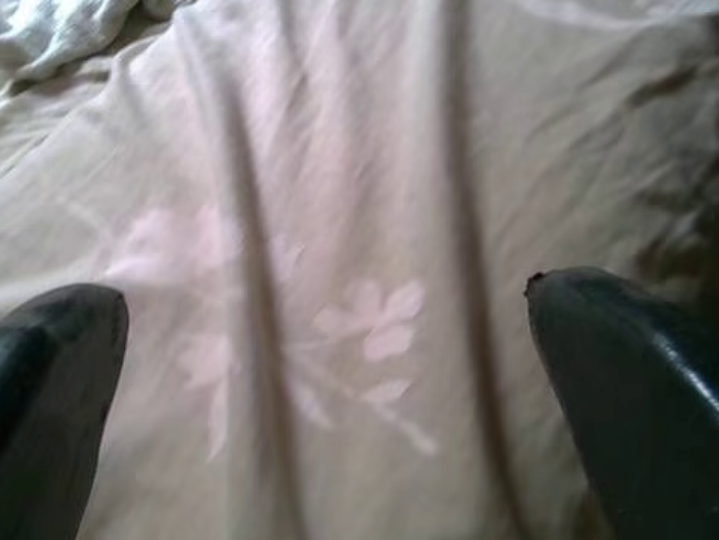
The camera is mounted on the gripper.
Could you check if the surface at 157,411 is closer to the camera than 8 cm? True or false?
False

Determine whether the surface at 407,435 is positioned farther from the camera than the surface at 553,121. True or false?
False

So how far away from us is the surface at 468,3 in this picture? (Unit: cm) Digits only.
31.2

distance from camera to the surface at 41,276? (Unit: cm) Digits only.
24.6

